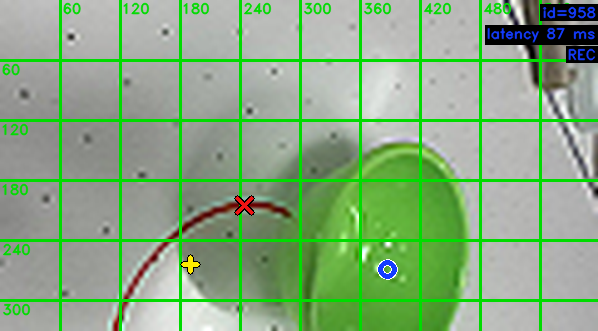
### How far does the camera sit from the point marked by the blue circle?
25.0 cm.

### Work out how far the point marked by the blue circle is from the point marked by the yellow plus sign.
11.1 cm.

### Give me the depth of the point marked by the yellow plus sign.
19.8 cm.

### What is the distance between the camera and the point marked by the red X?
21.2 cm.

